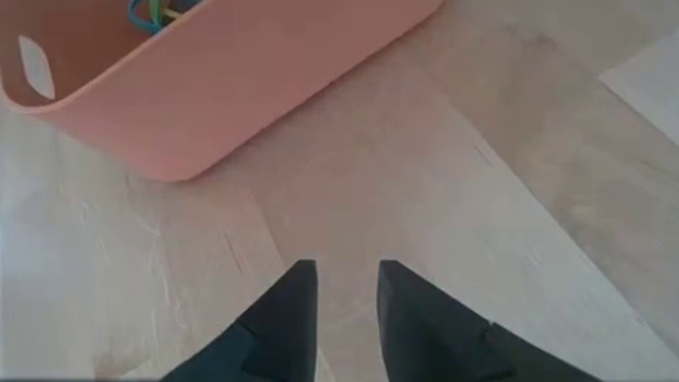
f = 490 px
What depth would a depth sensor at the camera report for the point at [399, 52]?
A) 23 centimeters
B) 13 centimeters
Answer: A
What depth would a depth sensor at the camera report for the point at [433, 151]?
A) 13 centimeters
B) 20 centimeters
Answer: B
the point at [463, 145] or the point at [29, 155] nearer to camera
A) the point at [29, 155]
B) the point at [463, 145]
Answer: B
Depth reading at the point at [396, 334]?
A) 5 centimeters
B) 3 centimeters
C) 10 centimeters
D) 1 centimeter
Answer: C
which is deeper the point at [142, 129] or the point at [111, 0]
A) the point at [111, 0]
B) the point at [142, 129]
Answer: A
Tell me how far it is between the point at [396, 334] and the point at [142, 129].
A) 58 centimeters
B) 119 centimeters
C) 28 centimeters
D) 13 centimeters
Answer: D
